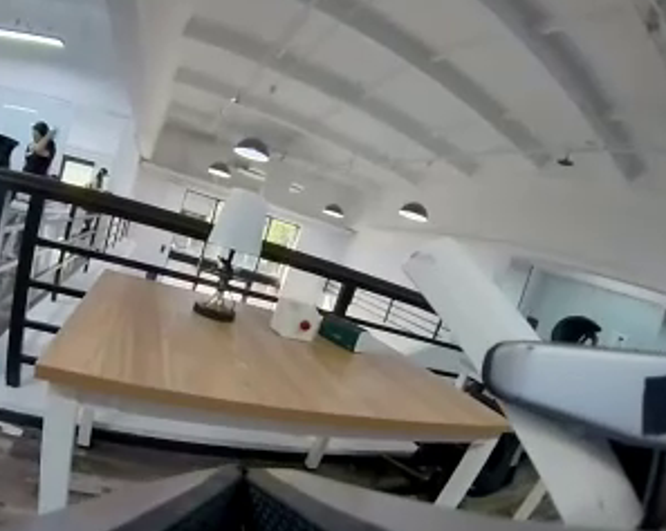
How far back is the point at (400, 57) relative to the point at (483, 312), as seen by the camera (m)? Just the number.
3.71
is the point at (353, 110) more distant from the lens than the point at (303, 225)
No
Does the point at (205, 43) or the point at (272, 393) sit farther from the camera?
point at (205, 43)
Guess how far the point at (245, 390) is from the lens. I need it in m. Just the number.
0.56
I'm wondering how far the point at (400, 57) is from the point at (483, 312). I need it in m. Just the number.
4.53
